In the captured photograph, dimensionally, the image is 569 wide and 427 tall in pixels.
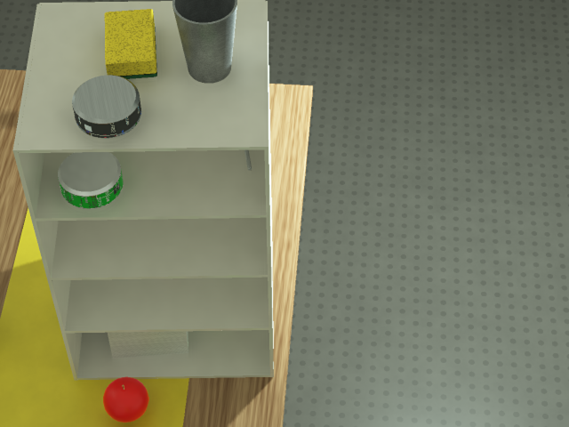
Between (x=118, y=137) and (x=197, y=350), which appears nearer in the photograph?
(x=118, y=137)

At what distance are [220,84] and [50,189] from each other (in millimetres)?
280

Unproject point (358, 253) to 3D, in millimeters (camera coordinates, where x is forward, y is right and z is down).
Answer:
(3025, 184, 98)

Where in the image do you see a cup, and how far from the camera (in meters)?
[208, 37], 1.529 meters

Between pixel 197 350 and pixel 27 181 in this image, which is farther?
pixel 197 350

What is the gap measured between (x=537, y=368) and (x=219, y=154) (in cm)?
136.7

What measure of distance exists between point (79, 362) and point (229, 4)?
0.707 metres

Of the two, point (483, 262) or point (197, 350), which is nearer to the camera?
point (197, 350)

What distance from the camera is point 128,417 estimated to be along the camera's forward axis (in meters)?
1.878

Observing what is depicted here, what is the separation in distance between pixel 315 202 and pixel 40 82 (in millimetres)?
1578

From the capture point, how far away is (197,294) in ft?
6.215

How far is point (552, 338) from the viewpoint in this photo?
9.403ft

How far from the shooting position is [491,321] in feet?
9.503

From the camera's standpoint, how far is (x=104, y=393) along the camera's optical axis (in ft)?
6.213

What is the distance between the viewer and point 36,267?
210.5 cm

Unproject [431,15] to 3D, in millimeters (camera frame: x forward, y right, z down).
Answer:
(3565, 429, -577)

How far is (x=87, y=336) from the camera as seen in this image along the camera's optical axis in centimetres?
200.9

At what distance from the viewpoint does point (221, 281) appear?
190.9 centimetres
